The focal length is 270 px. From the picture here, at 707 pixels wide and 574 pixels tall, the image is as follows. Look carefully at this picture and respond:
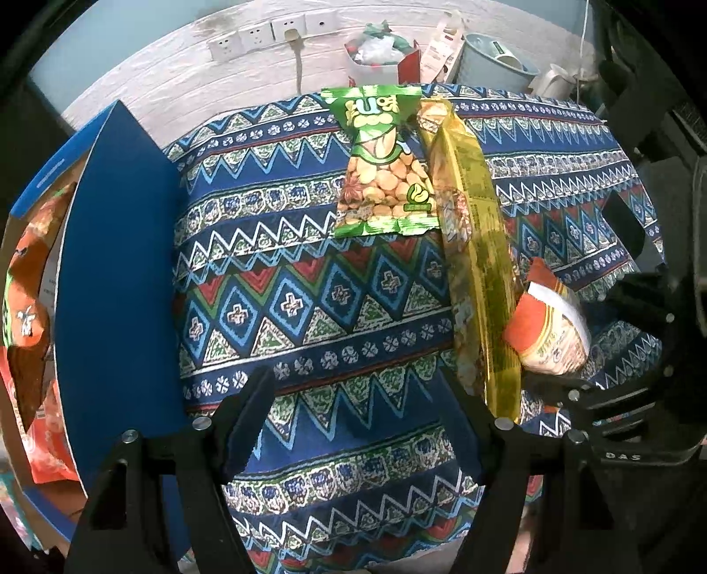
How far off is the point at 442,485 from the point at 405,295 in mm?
139

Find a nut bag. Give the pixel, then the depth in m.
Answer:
(384, 176), 0.164 m

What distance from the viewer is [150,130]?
1.827 ft

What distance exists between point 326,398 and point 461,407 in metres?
0.101

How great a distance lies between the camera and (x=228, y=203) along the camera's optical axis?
18.7cm

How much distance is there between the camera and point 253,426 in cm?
8.5

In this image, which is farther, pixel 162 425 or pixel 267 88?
pixel 267 88

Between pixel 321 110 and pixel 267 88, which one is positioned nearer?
pixel 321 110

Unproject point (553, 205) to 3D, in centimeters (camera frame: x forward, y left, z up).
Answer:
(21.8, -21.4, 9.7)

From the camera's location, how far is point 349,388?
168 millimetres

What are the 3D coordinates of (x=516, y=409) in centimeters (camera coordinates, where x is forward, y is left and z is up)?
(12.3, -9.2, -6.3)

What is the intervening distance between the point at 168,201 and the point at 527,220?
0.323 m

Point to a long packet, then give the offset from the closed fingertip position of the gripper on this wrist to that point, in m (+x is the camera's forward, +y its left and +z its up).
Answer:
(477, 264), offset (0.003, -0.067, 0.052)

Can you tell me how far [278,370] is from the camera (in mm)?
163

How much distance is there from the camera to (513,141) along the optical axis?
22.5 cm

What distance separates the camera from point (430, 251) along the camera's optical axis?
0.200m

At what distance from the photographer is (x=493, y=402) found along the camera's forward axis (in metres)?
0.122

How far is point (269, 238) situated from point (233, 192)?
0.178ft

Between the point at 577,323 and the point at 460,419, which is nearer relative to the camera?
the point at 460,419
